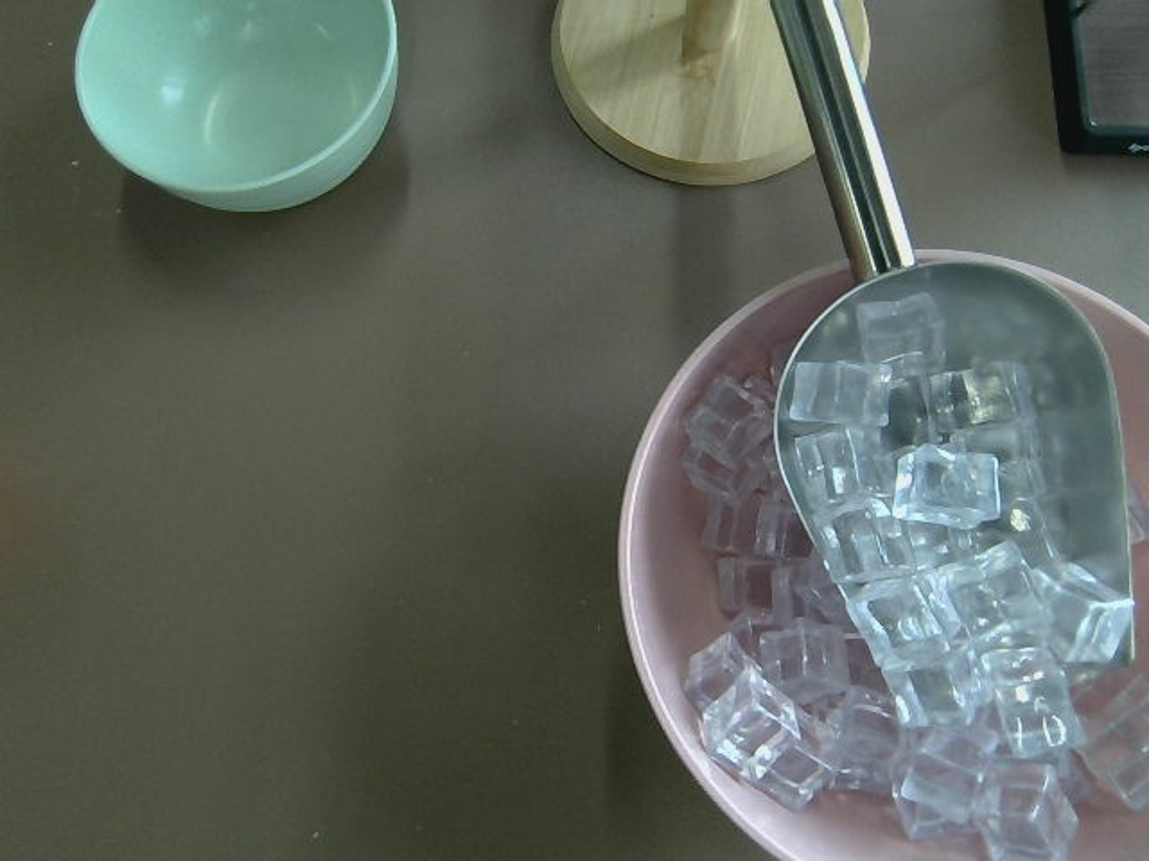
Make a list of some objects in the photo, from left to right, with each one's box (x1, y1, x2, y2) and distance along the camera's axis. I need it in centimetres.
- mint green bowl: [75, 0, 397, 212]; 38.2 cm
- wooden stand: [551, 0, 869, 185]; 37.7 cm
- pink bowl: [619, 251, 1149, 861]; 28.9 cm
- clear plastic ice cube: [684, 631, 752, 712]; 27.7 cm
- clear plastic ice cube: [702, 667, 801, 777]; 26.0 cm
- clear plastic ice cube: [759, 619, 849, 705]; 27.7 cm
- metal scoop: [772, 0, 1131, 596]; 25.5 cm
- clear plastic ice cube: [788, 361, 890, 427]; 26.2 cm
- clear plastic ice cube: [794, 425, 892, 504]; 25.7 cm
- clear plastic ice cube: [813, 497, 914, 583]; 25.2 cm
- clear plastic ice cube: [847, 574, 966, 667]; 24.8 cm
- clear plastic ice cube: [856, 292, 946, 371]; 26.4 cm
- clear plastic ice cube: [881, 649, 987, 726]; 24.5 cm
- clear plastic ice cube: [892, 445, 1000, 529]; 25.1 cm
- clear plastic ice cube: [928, 361, 1034, 434]; 26.1 cm
- clear plastic ice cube: [937, 542, 1050, 651]; 24.8 cm
- clear plastic ice cube: [975, 762, 1079, 861]; 24.1 cm
- clear plastic ice cube: [980, 648, 1084, 759]; 24.1 cm
- clear plastic ice cube: [1034, 560, 1135, 664]; 24.5 cm

